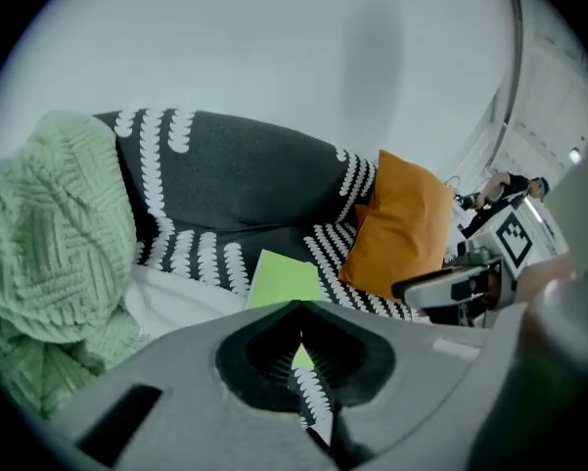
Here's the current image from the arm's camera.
Which would the camera see as farther away: the surface at (254, 103) or the surface at (338, 270)?

Probably the surface at (338, 270).

What's the camera depth reading for the surface at (248, 204)?

Somewhere near 40.7 cm.

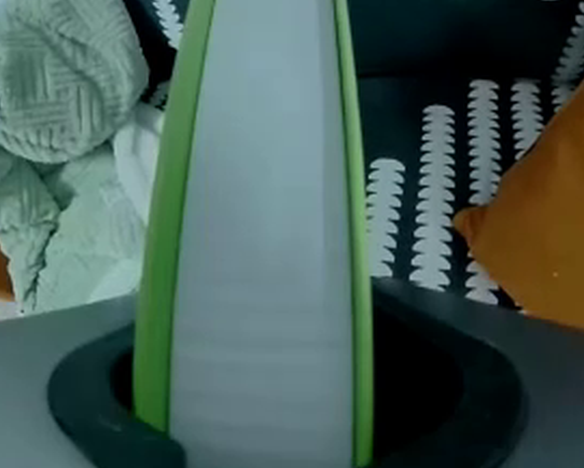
Which would the camera see as farther away: the surface at (522, 201) or the surface at (473, 266)?

Probably the surface at (473, 266).

What's the camera depth reading for the surface at (100, 164)?

Somewhere near 50.2 cm.

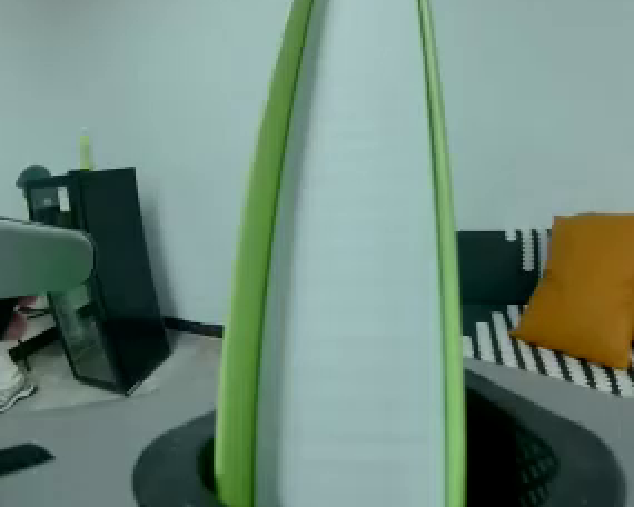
Which would the camera see as farther away: the surface at (183, 219) or the surface at (581, 234)?

Probably the surface at (183, 219).

What's the camera depth reading for the surface at (214, 121)?

Somewhere near 162.9 cm.

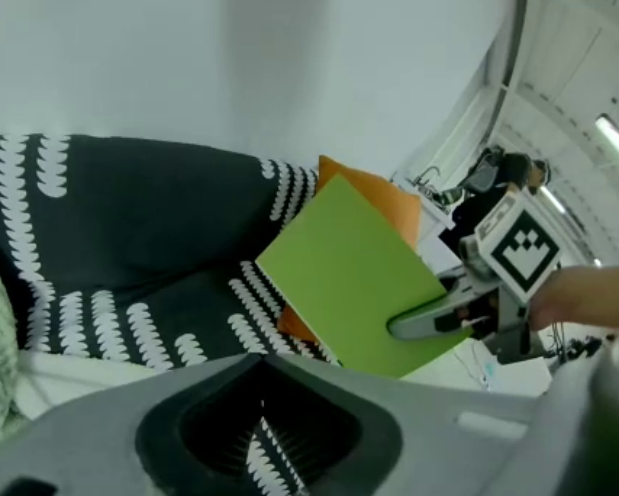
Which would the camera see as farther away: the surface at (97, 231) or the surface at (154, 296)?

Probably the surface at (154, 296).

What's the camera depth reading for the surface at (379, 354)?

Somewhere near 25.1 cm.

